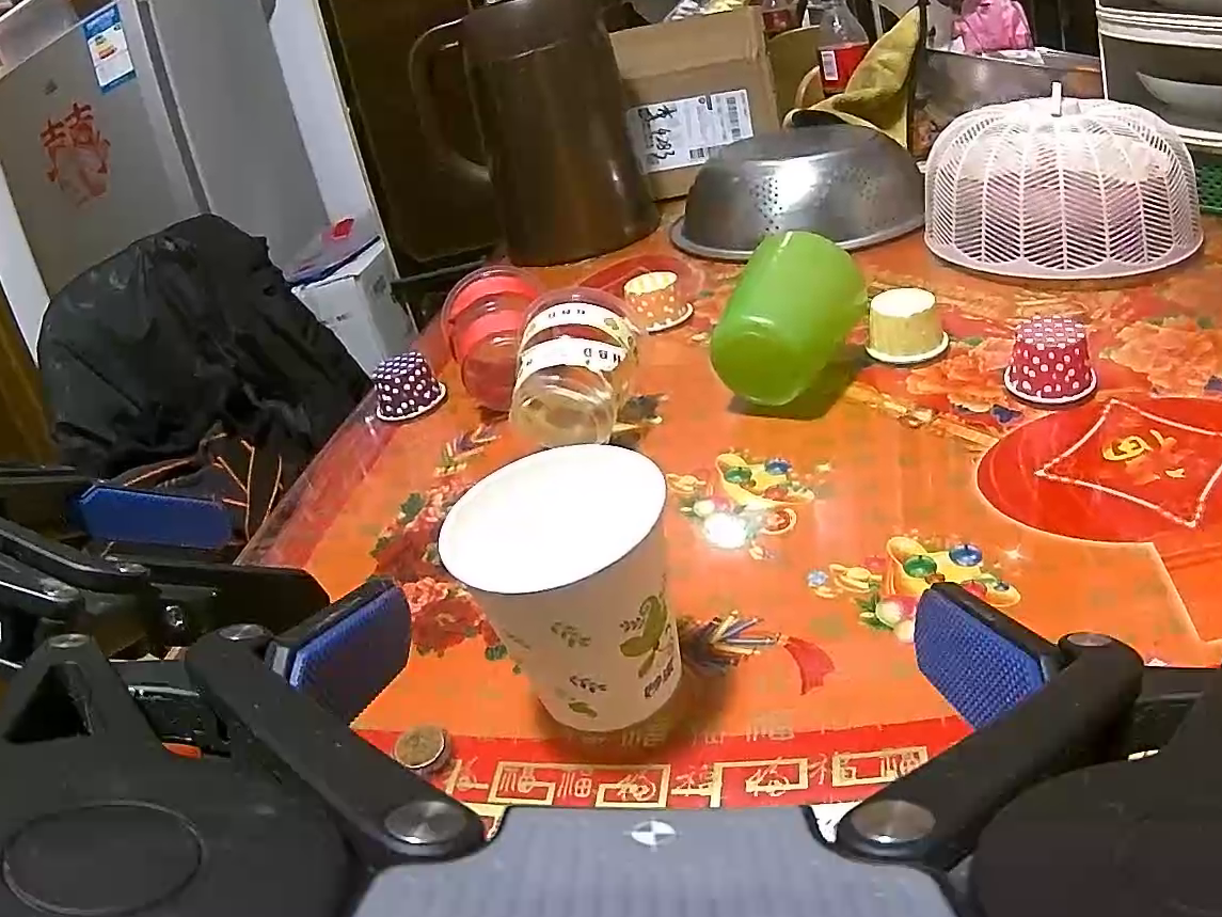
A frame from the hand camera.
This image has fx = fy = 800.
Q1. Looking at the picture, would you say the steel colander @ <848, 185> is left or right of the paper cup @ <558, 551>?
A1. right

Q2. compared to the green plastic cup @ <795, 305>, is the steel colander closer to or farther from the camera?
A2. farther

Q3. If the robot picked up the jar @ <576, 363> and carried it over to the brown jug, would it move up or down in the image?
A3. up

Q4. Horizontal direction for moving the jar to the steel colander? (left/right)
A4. right

